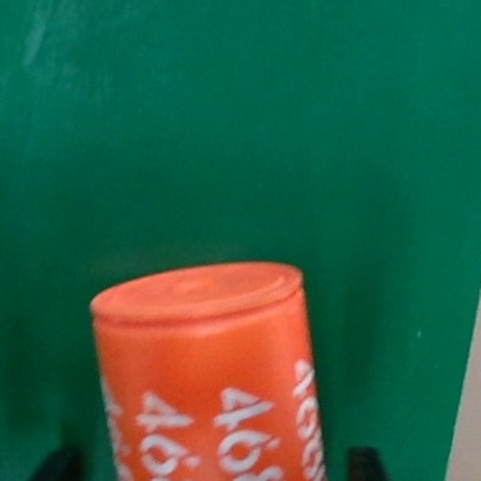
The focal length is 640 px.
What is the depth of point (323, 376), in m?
0.17
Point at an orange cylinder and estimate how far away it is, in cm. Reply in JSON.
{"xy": [202, 344], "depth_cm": 11.9}
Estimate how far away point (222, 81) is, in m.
0.16
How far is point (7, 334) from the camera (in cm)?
15.0
